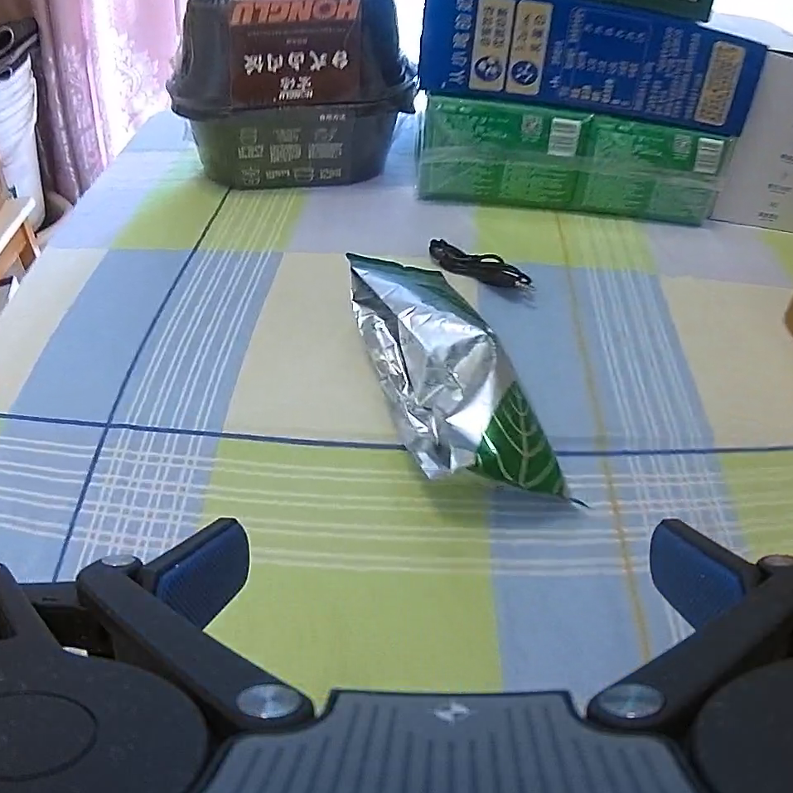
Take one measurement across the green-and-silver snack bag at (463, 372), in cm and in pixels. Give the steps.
True size ≈ 6.6 cm
Edge pixels: (390, 408), (504, 353)
Size in pixels = √((504 - 390)² + (408 - 353)²) = 127 px
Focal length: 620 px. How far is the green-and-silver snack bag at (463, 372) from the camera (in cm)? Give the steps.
Distance = focal length · true size / size in pixels = 620 · 6.6 / 127 = 32.2 cm
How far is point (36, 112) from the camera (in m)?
1.125
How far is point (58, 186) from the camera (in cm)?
134.1
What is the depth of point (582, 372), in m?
0.387
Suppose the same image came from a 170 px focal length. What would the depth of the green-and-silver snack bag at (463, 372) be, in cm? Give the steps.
Distance = focal length · true size / size in pixels = 170 · 6.6 / 127 = 8.8 cm
